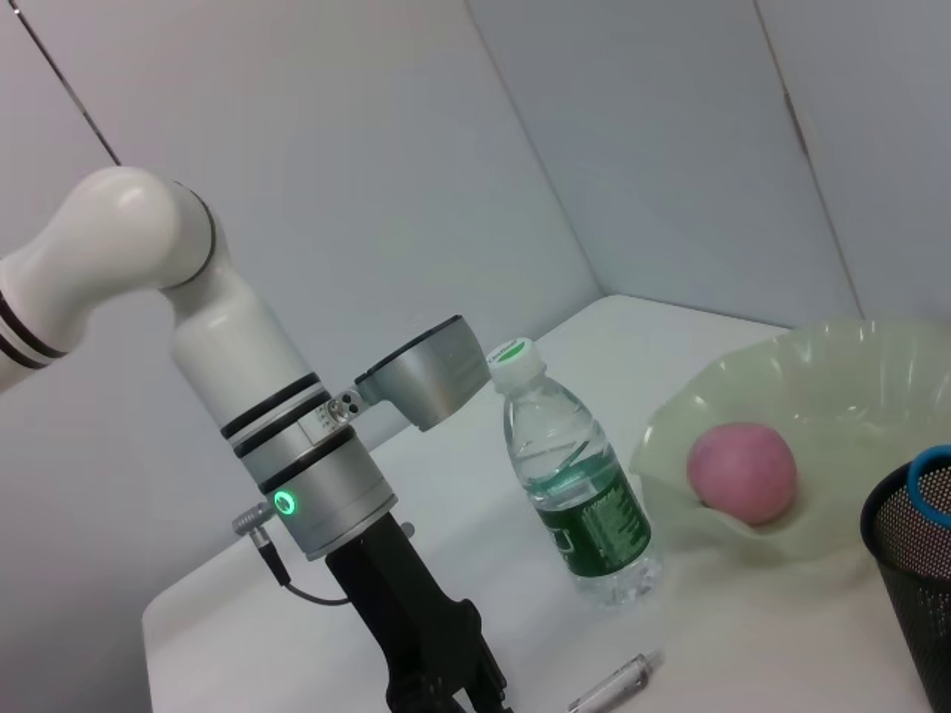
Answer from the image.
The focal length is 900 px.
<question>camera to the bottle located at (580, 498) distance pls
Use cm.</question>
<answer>52.8cm</answer>
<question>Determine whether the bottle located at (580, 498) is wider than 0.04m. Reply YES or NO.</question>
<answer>YES</answer>
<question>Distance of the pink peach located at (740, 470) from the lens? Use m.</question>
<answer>0.540m</answer>
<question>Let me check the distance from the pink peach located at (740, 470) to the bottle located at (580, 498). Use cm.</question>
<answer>9.9cm</answer>
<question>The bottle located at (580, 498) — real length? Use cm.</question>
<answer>18.1cm</answer>
